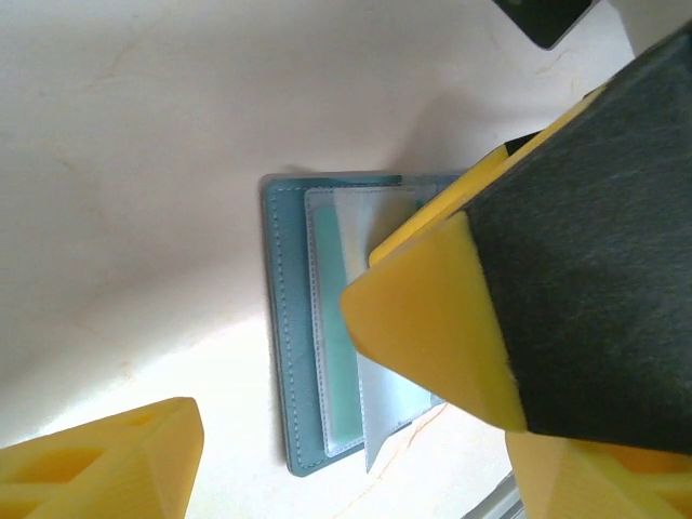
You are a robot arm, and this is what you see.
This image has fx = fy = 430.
(1) Is it the point at 628,61 or the point at 128,341 that's farther from the camera?
(A) the point at 128,341
(B) the point at 628,61
Solution: (B) the point at 628,61
(2) Is it the point at 279,214 or the point at 148,431 that's farther from the camera?
(A) the point at 279,214
(B) the point at 148,431
Solution: (A) the point at 279,214
(3) Is it the point at 482,119 or the point at 532,455 that's farther from the camera?
(A) the point at 532,455
(B) the point at 482,119
Solution: (B) the point at 482,119
